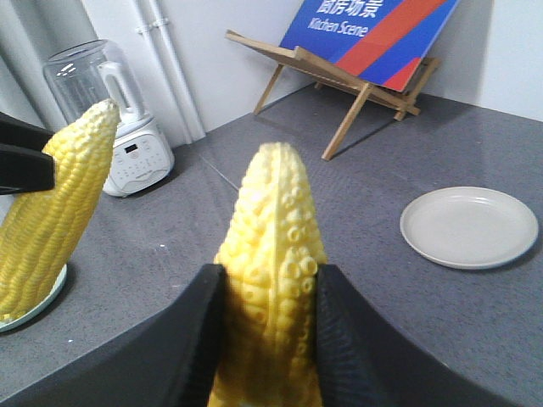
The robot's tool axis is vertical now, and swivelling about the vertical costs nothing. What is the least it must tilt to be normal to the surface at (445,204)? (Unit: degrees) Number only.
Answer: 22
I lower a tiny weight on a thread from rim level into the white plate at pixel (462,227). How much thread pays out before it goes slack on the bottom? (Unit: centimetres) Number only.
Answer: 2
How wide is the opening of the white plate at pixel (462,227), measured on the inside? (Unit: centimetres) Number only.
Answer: 18
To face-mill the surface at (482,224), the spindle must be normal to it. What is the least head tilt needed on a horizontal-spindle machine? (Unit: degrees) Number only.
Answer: 87
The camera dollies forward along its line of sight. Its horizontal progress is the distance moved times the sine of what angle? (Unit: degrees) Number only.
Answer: 56
